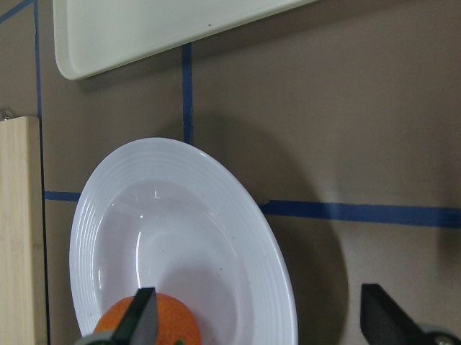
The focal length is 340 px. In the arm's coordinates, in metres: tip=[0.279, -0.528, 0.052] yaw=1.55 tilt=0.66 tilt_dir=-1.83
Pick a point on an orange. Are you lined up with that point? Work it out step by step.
Orange: at (178, 327)
Spot straight below the gripper: (279, 281)
Offset right in the picture ≈ -0.077 m
Offset up in the picture ≈ -0.043 m
Picture right, in the arm's axes = (cos(yaw), sin(yaw)) = (cos(1.55), sin(1.55)) = (0.021, 1.000)
Picture up, in the arm's axes = (-sin(yaw), cos(yaw)) = (-1.000, 0.021)
Move = offset right * picture right + offset up * picture up = -0.077 * (0.021, 1.000) + (-0.043) * (-1.000, 0.021) = (0.041, -0.078) m
Target = tip + move = (0.279, -0.528) + (0.041, -0.078) = (0.320, -0.606) m
Length of the move = sqrt(0.041^2 + (-0.078)^2) = 0.088 m
Lined up (within 0.02 m)? 0.088 >= 0.02, so no
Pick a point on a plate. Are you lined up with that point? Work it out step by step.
Plate: at (166, 221)
Spot straight below the gripper: (279, 281)
Offset right in the picture ≈ -0.111 m
Offset up in the picture ≈ 0.025 m
Picture right, in the arm's axes = (cos(yaw), sin(yaw)) = (cos(1.55), sin(1.55)) = (0.021, 1.000)
Picture up, in the arm's axes = (-sin(yaw), cos(yaw)) = (-1.000, 0.021)
Move = offset right * picture right + offset up * picture up = -0.111 * (0.021, 1.000) + 0.025 * (-1.000, 0.021) = (-0.027, -0.110) m
Target = tip + move = (0.279, -0.528) + (-0.027, -0.110) = (0.252, -0.638) m
Length of the move = sqrt((-0.027)^2 + (-0.110)^2) = 0.113 m
Lined up (within 0.02 m)? 0.113 >= 0.02, so no
